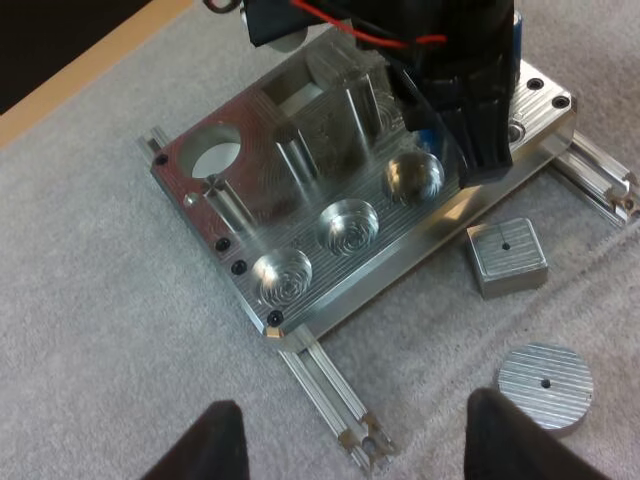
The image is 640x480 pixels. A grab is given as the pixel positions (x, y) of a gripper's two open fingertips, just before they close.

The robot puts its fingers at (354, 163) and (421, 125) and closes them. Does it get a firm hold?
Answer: No

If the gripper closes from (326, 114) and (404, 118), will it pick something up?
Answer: Yes

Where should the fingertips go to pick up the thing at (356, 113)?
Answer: [[333, 132], [397, 95]]

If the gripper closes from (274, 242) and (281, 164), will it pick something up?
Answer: No

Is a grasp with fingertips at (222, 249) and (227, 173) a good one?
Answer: Yes

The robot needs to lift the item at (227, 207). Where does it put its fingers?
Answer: [[207, 228], [255, 192]]

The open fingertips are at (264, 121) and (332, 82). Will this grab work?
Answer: No

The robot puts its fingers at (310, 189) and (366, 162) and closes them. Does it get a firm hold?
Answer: No

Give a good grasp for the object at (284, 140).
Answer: [[273, 175], [326, 148]]

